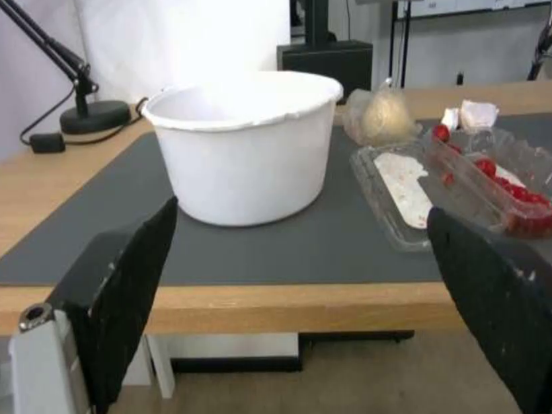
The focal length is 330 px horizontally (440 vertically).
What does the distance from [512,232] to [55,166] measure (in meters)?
0.630

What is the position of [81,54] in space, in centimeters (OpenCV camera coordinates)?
(-49.7, -29.2, 83.3)

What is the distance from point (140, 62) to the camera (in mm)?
859

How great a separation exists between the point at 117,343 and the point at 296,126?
0.249m

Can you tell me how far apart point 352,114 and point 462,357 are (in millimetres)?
1058

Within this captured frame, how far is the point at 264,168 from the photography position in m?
0.318

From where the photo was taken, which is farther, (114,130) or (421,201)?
(114,130)

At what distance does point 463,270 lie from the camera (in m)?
0.103

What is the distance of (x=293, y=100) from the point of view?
44.9 centimetres

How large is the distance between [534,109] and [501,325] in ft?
2.305

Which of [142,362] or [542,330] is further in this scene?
[142,362]

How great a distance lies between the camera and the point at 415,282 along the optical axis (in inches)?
10.53

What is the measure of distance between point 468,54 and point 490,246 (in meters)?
3.226

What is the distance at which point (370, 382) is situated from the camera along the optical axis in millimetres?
1147

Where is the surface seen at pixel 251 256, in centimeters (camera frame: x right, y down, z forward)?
(-2.4, 3.5, 31.0)

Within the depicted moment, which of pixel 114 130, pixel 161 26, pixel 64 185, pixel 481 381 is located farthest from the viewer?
pixel 481 381

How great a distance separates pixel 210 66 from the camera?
85.4cm

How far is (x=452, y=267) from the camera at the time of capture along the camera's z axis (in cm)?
10.9

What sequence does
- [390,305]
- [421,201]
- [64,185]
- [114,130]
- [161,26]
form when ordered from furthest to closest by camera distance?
[161,26] > [114,130] > [64,185] > [421,201] > [390,305]

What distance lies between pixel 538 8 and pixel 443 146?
307.6 cm

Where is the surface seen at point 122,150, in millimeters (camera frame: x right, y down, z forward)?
(-271, -75, 574)

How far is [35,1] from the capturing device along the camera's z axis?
78.9 centimetres

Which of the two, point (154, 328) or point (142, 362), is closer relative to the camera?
point (154, 328)
